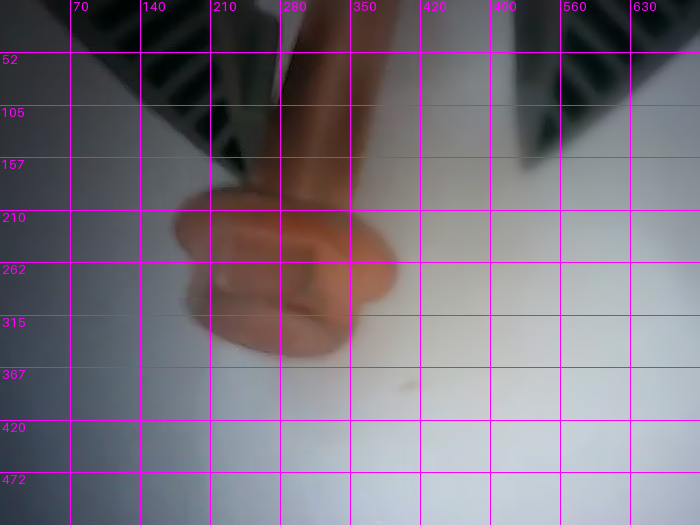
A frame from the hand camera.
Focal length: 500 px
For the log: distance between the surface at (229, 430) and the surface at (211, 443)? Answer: 7 mm
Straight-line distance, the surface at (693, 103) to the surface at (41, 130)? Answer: 187 mm
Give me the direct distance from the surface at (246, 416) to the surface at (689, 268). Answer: 138 mm
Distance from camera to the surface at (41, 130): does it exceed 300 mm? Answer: no
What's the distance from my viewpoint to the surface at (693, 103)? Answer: 138 mm
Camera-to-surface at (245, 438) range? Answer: 155 mm
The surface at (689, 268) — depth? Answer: 143 mm
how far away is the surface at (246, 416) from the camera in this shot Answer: 155 mm
